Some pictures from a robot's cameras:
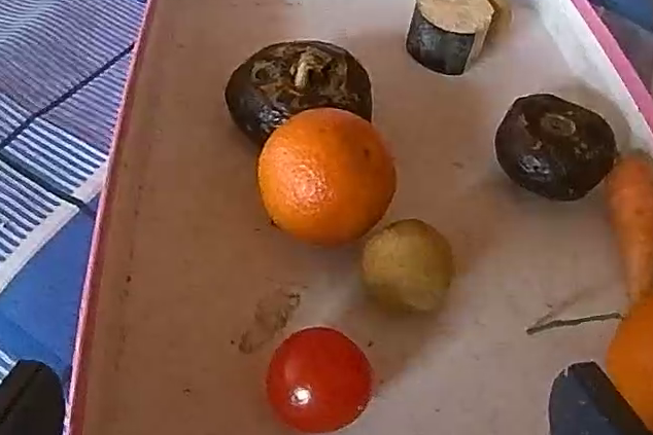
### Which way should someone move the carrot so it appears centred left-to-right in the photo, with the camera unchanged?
left

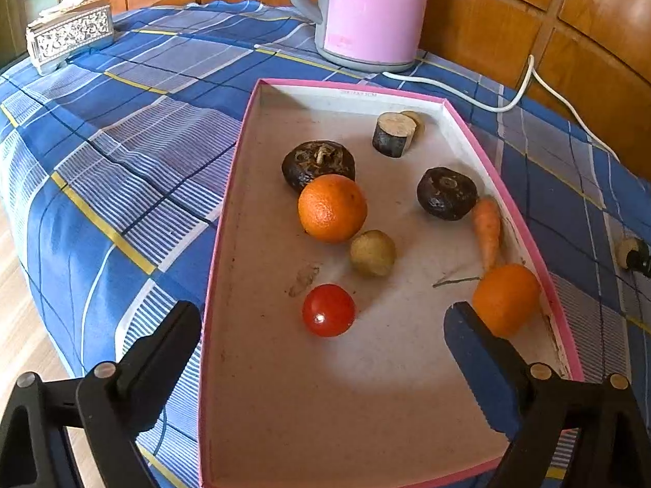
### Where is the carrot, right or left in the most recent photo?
right

